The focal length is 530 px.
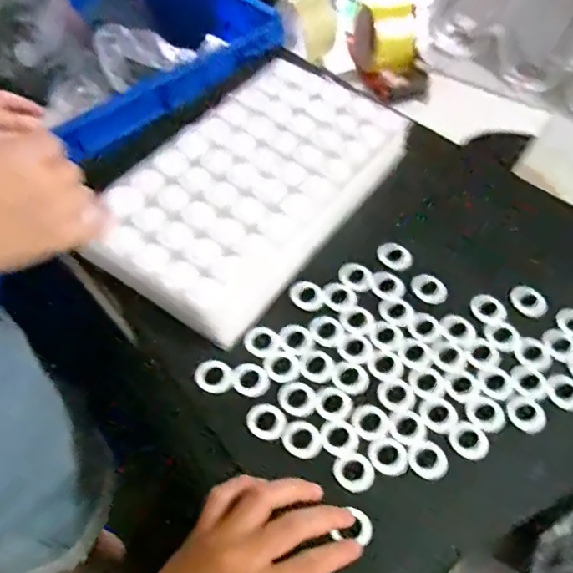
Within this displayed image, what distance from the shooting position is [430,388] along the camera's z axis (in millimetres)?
432

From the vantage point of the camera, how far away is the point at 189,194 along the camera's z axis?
49.6 centimetres

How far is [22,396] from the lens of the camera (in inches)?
19.44

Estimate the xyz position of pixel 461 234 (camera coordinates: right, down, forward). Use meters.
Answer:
(0.203, -0.056, 0.632)

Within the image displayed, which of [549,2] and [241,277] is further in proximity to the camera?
[549,2]

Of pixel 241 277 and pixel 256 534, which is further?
pixel 241 277

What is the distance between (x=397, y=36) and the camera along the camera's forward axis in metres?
0.77

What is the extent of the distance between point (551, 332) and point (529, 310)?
0.090 ft

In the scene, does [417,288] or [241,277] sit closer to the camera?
[241,277]

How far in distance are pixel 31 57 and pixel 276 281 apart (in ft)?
1.69

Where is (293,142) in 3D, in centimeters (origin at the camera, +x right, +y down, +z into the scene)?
(0.7, -13.6, 54.4)

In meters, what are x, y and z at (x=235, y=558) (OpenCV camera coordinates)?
(-0.033, 0.175, 0.318)

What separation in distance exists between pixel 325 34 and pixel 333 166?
1.230 ft

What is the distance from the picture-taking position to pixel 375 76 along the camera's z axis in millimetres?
779

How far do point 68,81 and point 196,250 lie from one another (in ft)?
1.34

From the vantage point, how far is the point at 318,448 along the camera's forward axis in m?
0.40

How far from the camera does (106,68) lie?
76.8cm

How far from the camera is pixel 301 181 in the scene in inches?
20.19

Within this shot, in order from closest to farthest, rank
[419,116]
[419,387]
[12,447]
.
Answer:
1. [419,387]
2. [12,447]
3. [419,116]

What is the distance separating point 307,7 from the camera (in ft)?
2.60

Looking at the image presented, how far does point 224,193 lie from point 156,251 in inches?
3.40

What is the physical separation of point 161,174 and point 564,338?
391mm

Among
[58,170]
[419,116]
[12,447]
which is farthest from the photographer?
[419,116]
